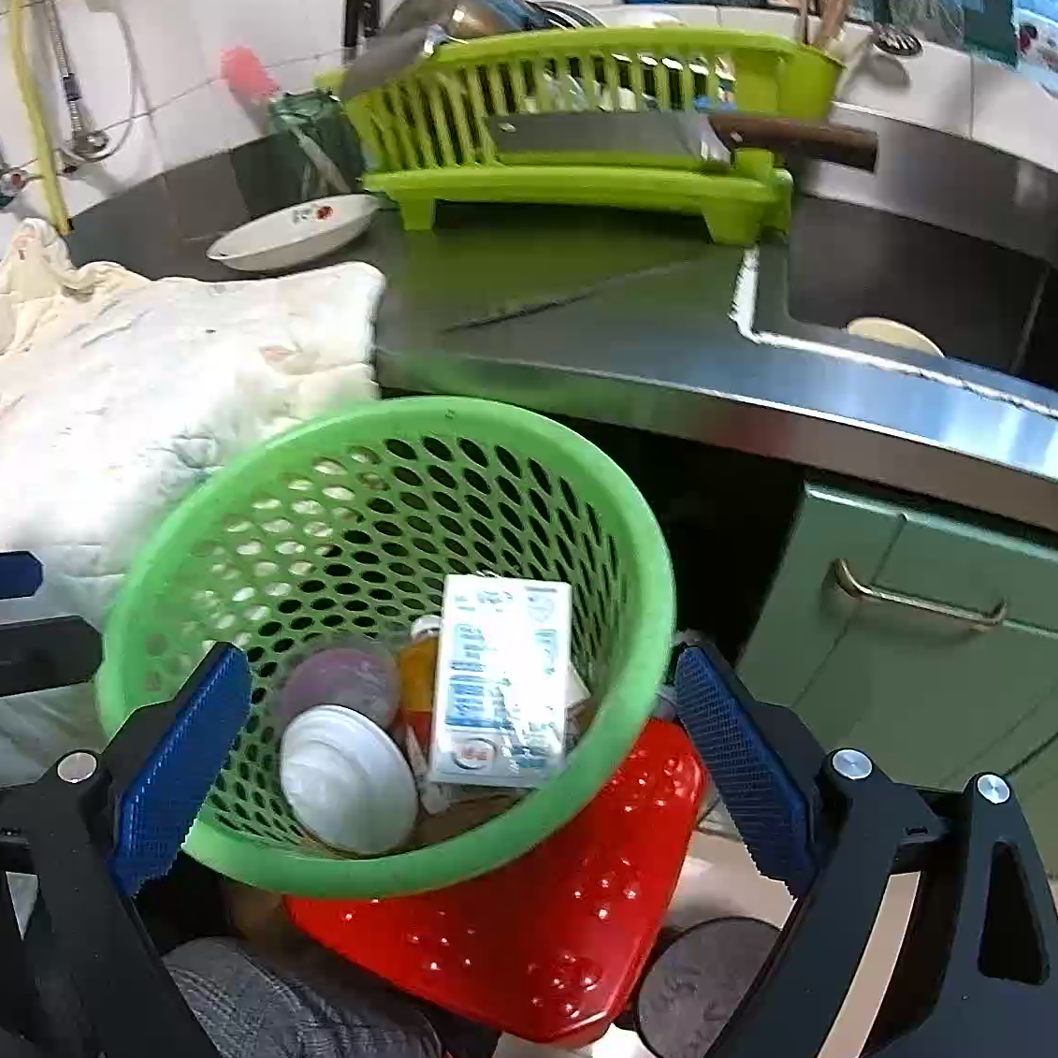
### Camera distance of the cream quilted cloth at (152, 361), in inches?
14.8in

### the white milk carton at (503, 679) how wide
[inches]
2.6in

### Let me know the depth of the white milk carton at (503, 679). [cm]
27.0cm

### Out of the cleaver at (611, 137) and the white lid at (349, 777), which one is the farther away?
the cleaver

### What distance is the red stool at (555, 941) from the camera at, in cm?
30.4cm

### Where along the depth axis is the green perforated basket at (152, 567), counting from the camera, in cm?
28.0cm

